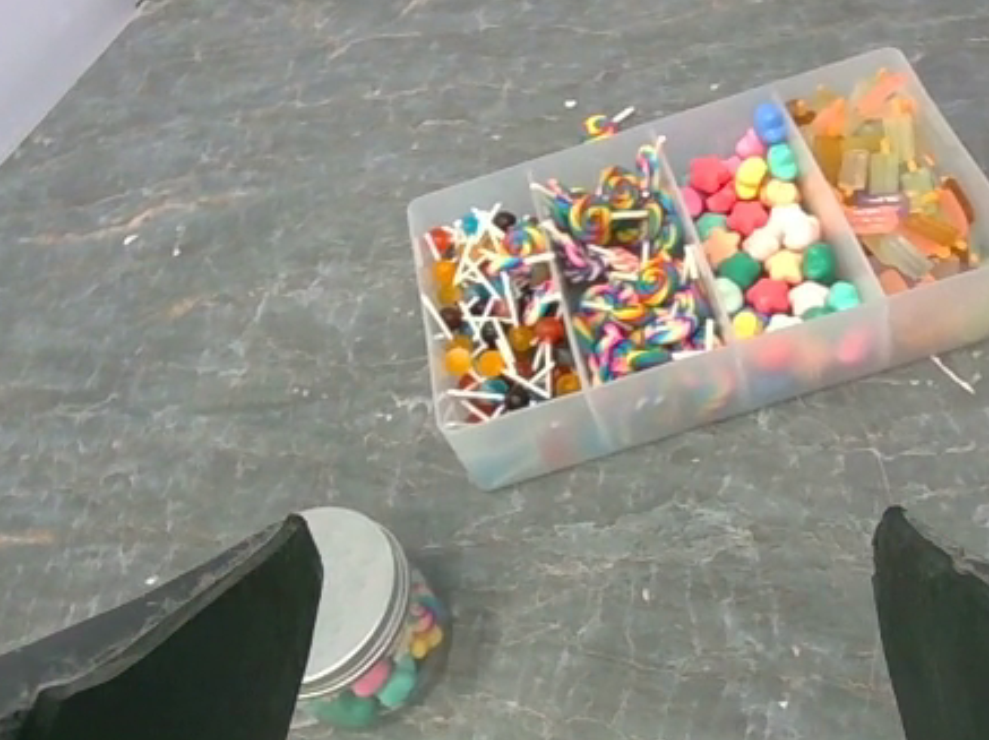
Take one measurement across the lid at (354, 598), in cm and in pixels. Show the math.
Physical size ≈ 7.2 cm
Endpoints: (354, 512), (354, 677)
Size in the image = 677 − 512 = 165 px
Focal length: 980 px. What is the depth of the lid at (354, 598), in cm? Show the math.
Depth = focal length × physical size / size in the image = 980 × 7.2 / 165 = 42.8 cm
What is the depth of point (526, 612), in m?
0.461
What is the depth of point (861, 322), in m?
0.457
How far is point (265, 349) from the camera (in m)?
0.595
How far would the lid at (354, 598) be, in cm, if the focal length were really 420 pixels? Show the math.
Depth = focal length × physical size / size in the image = 420 × 7.2 / 165 = 18.3 cm
